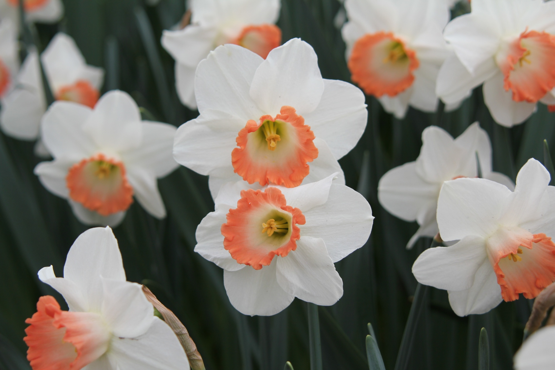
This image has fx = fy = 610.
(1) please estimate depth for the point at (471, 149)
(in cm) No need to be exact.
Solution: The camera is 34cm from the point at (471, 149).
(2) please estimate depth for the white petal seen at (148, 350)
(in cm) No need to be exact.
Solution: The camera is 26cm from the white petal seen at (148, 350).
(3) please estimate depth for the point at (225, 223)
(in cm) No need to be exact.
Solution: The camera is 28cm from the point at (225, 223).
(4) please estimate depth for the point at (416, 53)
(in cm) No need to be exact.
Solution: The camera is 39cm from the point at (416, 53).
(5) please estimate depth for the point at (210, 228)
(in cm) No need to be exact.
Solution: The camera is 28cm from the point at (210, 228).
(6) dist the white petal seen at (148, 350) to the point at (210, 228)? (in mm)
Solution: The distance is about 60mm.
